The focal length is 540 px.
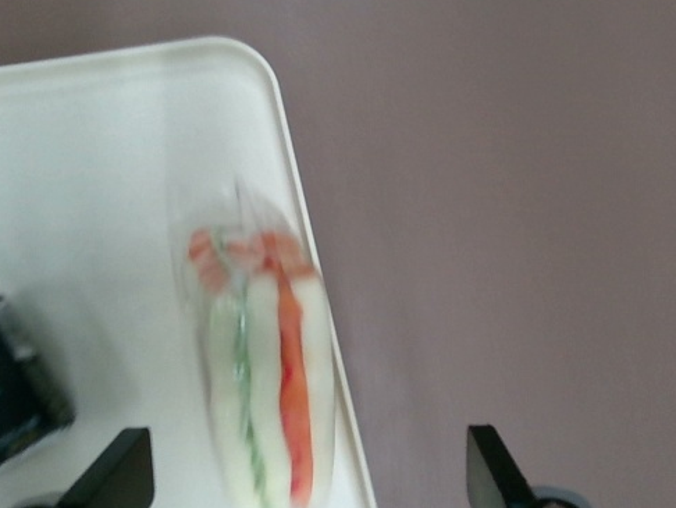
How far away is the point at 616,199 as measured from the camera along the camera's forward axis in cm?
33.0

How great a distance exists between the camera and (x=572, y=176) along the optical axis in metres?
0.33

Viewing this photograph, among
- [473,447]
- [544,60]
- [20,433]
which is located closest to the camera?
[473,447]

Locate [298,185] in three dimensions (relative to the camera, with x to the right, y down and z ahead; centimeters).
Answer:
(-2.2, -3.8, 29.8)

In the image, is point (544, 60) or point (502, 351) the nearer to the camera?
point (502, 351)

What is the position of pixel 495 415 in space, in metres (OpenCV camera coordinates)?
(0.089, 0.091, 0.302)

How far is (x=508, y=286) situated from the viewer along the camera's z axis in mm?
313

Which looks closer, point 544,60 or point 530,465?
point 530,465

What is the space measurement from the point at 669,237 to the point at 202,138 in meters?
0.29

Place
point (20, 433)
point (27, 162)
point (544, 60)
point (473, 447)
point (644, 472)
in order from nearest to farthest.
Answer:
point (473, 447) → point (20, 433) → point (27, 162) → point (644, 472) → point (544, 60)

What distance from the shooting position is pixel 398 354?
0.30m

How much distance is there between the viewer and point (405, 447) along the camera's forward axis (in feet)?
0.96

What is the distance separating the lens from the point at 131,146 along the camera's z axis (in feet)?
0.96

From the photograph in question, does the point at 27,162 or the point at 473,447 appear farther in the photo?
the point at 27,162

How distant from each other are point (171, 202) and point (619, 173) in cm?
27.2

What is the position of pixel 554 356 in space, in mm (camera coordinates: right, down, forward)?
(127, 60, 311)

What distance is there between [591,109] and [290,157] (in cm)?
19.6

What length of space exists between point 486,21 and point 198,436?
0.30 metres

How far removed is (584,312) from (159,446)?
251 mm

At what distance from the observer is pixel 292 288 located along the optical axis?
0.24 meters

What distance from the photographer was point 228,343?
0.771 feet

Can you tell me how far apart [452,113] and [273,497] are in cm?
23.8

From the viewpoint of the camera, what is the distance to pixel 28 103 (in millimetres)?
288
